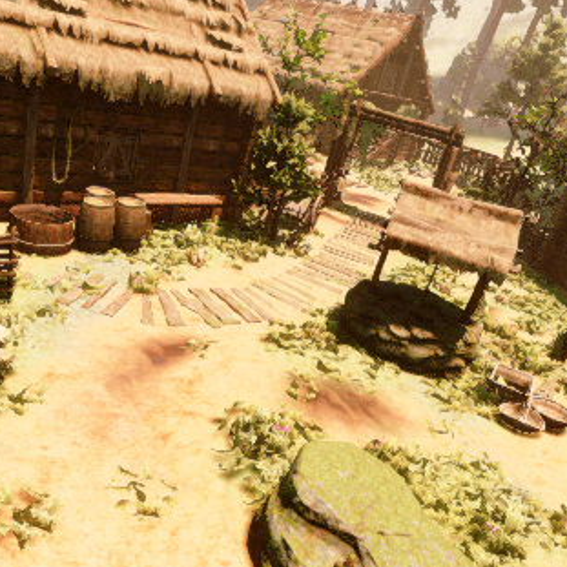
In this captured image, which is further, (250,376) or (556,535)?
(250,376)

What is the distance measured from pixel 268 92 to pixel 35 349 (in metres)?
9.85

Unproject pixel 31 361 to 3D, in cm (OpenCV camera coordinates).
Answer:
(-361, 113, 791)

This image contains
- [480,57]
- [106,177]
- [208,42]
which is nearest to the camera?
[106,177]

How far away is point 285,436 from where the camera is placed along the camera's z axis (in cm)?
754

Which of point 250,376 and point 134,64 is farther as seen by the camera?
point 134,64

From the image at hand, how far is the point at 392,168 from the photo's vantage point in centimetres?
3291

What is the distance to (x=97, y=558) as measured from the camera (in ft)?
17.2

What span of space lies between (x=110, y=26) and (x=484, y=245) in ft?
28.6

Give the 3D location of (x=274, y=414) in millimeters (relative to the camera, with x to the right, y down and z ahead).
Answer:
(-161, 1835, 7932)

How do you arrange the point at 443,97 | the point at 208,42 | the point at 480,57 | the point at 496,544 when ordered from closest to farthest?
the point at 496,544 < the point at 208,42 < the point at 480,57 < the point at 443,97

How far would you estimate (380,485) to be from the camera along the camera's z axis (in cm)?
604

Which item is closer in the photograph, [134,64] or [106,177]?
[134,64]

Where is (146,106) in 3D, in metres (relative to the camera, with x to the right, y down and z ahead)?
(-3.23, -4.02, 13.58)

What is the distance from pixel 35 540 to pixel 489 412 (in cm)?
740

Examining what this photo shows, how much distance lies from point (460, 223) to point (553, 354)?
15.7ft

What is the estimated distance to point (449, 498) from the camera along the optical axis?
7509 mm

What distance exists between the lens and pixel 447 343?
10.4m

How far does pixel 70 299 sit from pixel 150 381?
2648 millimetres

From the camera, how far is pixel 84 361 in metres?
8.27

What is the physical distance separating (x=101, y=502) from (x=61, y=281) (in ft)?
18.0

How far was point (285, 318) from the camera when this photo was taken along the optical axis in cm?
1166

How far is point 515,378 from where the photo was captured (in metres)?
10.9
